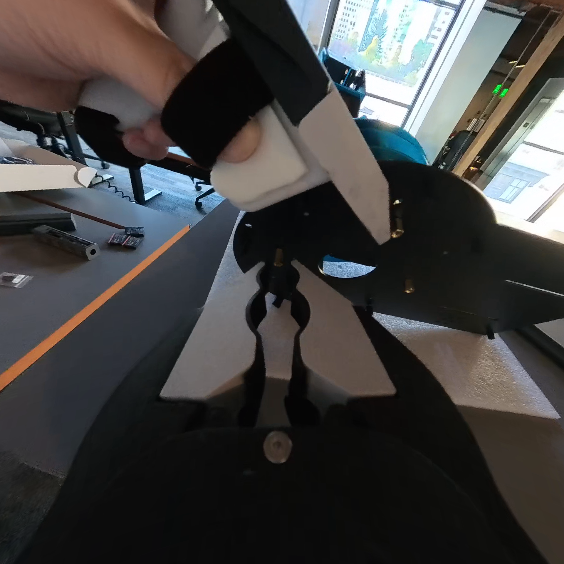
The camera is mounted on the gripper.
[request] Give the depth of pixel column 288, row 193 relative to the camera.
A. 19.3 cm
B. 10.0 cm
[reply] B
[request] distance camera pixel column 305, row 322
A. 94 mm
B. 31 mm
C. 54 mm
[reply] A
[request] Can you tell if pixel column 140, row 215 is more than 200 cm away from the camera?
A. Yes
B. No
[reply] B
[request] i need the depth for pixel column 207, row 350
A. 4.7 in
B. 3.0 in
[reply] B
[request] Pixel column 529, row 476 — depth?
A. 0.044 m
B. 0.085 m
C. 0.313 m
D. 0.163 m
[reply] D
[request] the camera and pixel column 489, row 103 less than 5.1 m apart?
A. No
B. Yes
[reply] B
